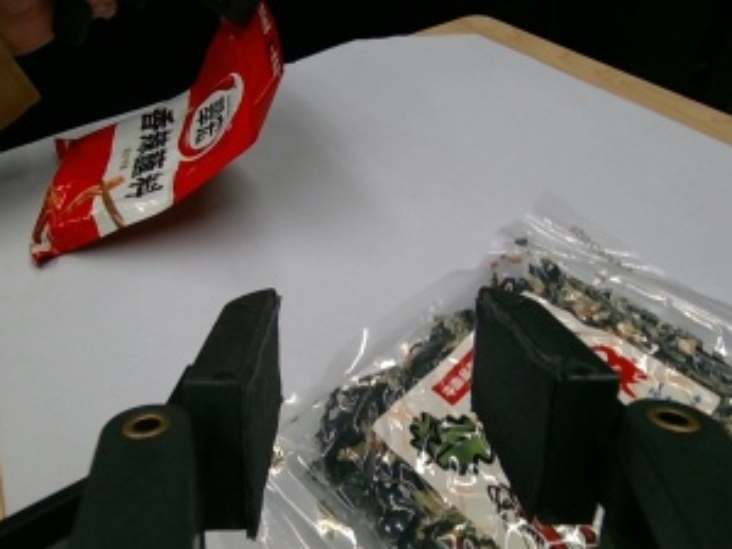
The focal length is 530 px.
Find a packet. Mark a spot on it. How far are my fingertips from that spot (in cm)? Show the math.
Where the fingertips would meet: at (375, 324), depth: about 11.2 cm
Packet: at (145, 159), depth: about 38.1 cm
Ahead = object depth - fingertip depth = 38.1 - 11.2 = 26.9 cm
Right of the fingertips: about -14.4 cm
Down from the fingertips: about -10.2 cm
Distance = sqrt(ahead^2 + right^2 + down^2) = sqrt(26.9^2 + (-14.4)^2 + (-10.2)^2) = 32.2 cm
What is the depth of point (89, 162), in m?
0.406
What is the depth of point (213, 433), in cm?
7.2
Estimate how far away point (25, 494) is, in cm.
24.6
